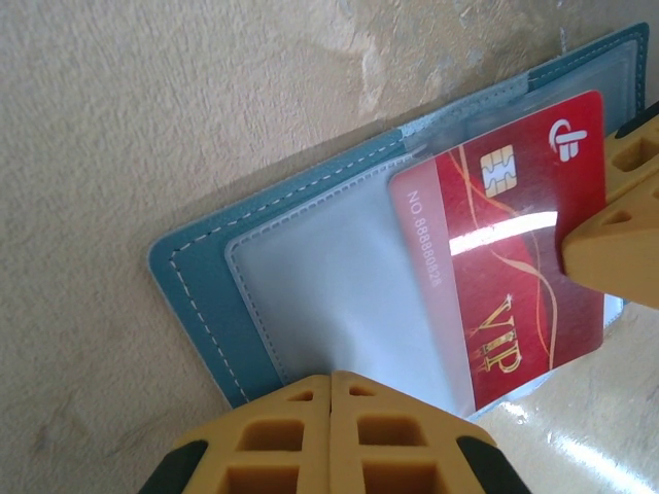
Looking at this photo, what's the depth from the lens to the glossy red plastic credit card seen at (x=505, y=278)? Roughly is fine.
11 cm

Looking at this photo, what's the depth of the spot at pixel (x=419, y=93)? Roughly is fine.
9 cm

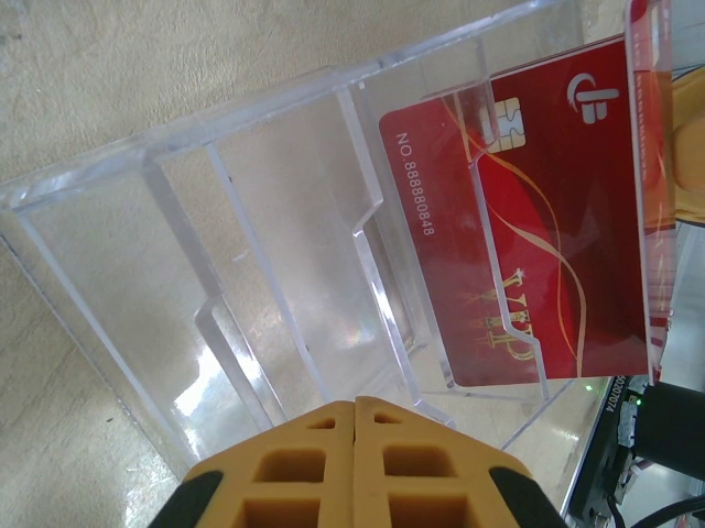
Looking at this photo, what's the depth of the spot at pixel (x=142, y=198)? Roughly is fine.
10 cm

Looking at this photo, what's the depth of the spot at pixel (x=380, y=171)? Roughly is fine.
15 cm

